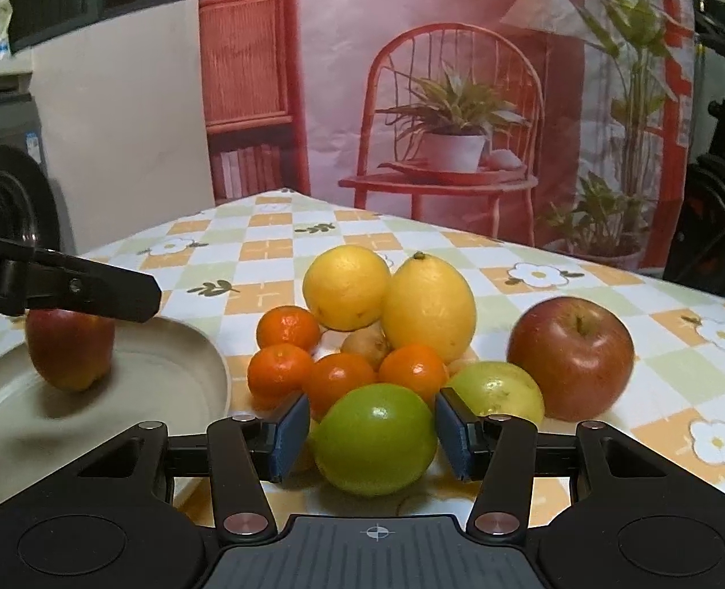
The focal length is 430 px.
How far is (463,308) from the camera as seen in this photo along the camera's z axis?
22.5 cm

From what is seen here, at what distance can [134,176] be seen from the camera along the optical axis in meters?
1.085

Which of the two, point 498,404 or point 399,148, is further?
point 399,148

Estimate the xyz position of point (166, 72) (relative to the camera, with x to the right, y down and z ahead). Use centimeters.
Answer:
(-53.9, -60.6, 97.2)

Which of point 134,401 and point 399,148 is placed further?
point 399,148

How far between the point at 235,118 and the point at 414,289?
720 mm

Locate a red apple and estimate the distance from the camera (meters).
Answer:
[573, 356], 0.170 meters

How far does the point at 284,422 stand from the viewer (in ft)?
0.367

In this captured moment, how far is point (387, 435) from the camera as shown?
14.7 centimetres

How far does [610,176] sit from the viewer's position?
90.7cm

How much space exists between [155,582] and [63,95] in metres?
1.400

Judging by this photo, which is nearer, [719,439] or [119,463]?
[119,463]

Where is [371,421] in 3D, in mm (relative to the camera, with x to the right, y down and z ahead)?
(3, 45, 150)

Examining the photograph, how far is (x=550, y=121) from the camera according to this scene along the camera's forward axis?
844mm

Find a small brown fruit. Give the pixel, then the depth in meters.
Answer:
(367, 345), 0.233 meters

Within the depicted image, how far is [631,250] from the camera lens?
39.29 inches

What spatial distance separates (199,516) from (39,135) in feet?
4.449

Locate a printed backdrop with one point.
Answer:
(450,70)

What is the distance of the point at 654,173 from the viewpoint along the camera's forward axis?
0.902 meters

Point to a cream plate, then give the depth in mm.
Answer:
[175, 385], 222 mm

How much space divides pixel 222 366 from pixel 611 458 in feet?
0.598
